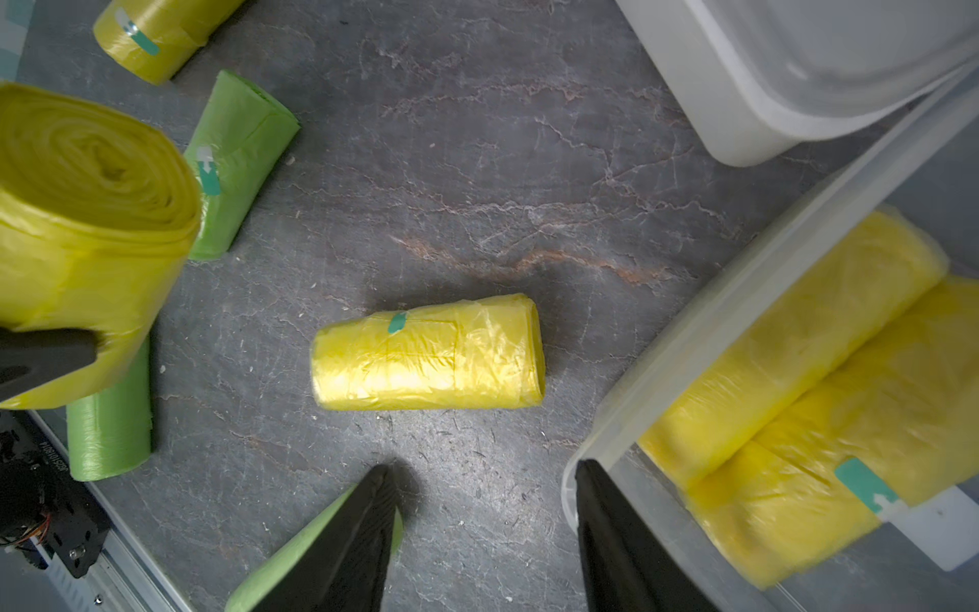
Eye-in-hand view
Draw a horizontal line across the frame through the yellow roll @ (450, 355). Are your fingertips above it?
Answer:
no
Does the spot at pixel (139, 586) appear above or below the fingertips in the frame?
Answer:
below
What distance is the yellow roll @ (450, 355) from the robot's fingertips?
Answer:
about 9.4 centimetres
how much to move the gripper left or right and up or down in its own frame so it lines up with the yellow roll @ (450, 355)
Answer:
left by 1.9 centimetres / down by 2.1 centimetres
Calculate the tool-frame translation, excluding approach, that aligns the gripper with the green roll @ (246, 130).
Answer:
left by 16.5 centimetres / up by 7.8 centimetres
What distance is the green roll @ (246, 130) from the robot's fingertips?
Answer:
about 26.8 centimetres
